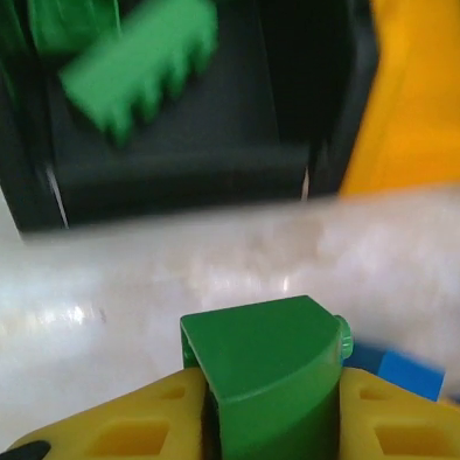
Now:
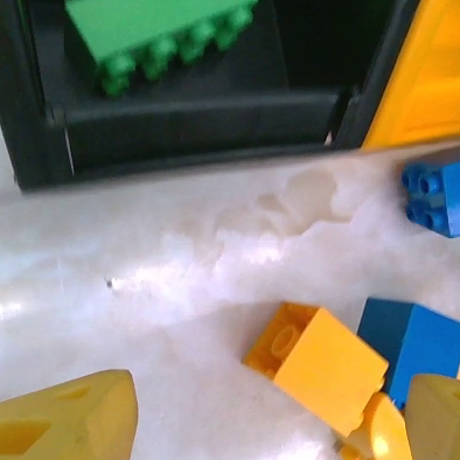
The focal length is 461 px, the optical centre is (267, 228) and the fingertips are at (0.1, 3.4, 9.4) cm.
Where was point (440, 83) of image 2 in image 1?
[417, 135]
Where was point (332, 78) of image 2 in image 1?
[309, 131]
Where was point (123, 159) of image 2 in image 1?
[107, 206]
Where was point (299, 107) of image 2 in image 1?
[271, 159]
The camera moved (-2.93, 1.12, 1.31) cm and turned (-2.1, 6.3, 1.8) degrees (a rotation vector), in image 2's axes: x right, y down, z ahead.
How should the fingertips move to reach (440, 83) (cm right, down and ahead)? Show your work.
In image 1: (417, 135)
Lens distortion: small
With the camera's turn undone = (417, 135) rotated by (2.1, -6.3, -1.8) degrees = (360, 116)
Disparity in x = 360 - 440 = -80 px
Pixels from centre = 360 - 267 = 93 px
Depth = (focal length × move right - pixels from centre × move ahead) / disparity = (461 × (-2.93) - 93 × 1.31) / (-80) = (-1350.73 - 121.83) / (-80) = -1472.56 / (-80) = 18.4 cm
Right of the camera = (x - centre x) × depth / focal length = (440 - 267) × 18.4 / 461 = 6.9 cm
Down from the camera = (y - centre y) × depth / focal length = (83 - 228) × 18.4 / 461 = -5.8 cm
From the fingertips = (right, down, depth) - fingertips = (6.9, -5.8, 18.4) - (0.1, 3.4, 9.4) = (6.8, -9.2, 9.0) cm
Between the fingers? no
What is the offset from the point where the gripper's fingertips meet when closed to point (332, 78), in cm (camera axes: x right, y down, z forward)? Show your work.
In image 1: (309, 131)
Lens distortion: small
With the camera's turn undone = (309, 131) rotated by (2.1, -6.3, -1.8) degrees = (255, 113)
Disparity in x = 255 - 332 = -77 px
Pixels from centre = 255 - 267 = -12 px
Depth = (focal length × move right - pixels from centre × move ahead) / disparity = (461 × (-2.93) - (-12) × 1.31) / (-77) = (-1350.73 - (-15.72)) / (-77) = -1335.01 / (-77) = 17.3 cm
Right of the camera = (x - centre x) × depth / focal length = (332 - 267) × 17.3 / 461 = 2.4 cm
Down from the camera = (y - centre y) × depth / focal length = (78 - 228) × 17.3 / 461 = -5.6 cm
From the fingertips = (right, down, depth) - fingertips = (2.4, -5.6, 17.3) - (0.1, 3.4, 9.4) = (2.3, -9.0, 7.9) cm
Between the fingers? no
